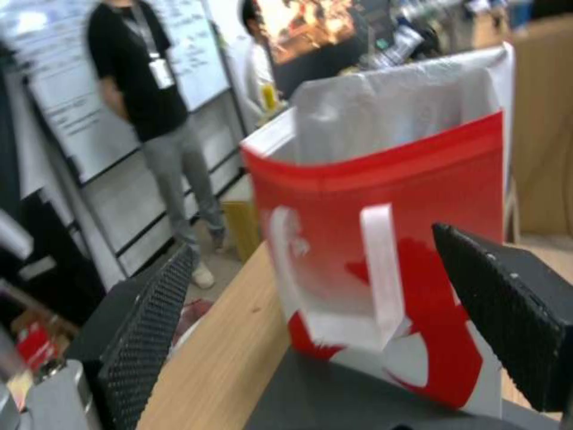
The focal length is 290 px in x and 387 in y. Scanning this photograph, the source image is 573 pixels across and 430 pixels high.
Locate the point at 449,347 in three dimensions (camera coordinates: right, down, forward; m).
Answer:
(0.186, 0.113, 0.326)

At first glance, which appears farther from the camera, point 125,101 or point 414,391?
point 125,101

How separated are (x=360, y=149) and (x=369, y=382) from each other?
10.16 inches

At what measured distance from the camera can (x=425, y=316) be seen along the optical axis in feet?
1.042

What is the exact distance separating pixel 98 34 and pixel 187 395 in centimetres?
141.3

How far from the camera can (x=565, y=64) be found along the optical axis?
99.4 centimetres

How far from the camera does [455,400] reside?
357mm

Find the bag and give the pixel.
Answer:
(382,238)

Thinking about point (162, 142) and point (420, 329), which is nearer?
point (420, 329)

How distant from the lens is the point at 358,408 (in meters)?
0.397

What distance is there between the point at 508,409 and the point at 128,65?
167.6 cm

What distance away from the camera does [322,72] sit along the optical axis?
1247 millimetres

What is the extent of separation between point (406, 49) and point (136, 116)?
135.7 cm

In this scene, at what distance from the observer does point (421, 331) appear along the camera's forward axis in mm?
332

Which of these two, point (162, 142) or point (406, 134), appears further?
point (162, 142)

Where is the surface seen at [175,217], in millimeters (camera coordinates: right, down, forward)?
(-683, 6, 1779)

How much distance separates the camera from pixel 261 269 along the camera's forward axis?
0.679 meters

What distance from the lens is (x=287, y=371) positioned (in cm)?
47.8
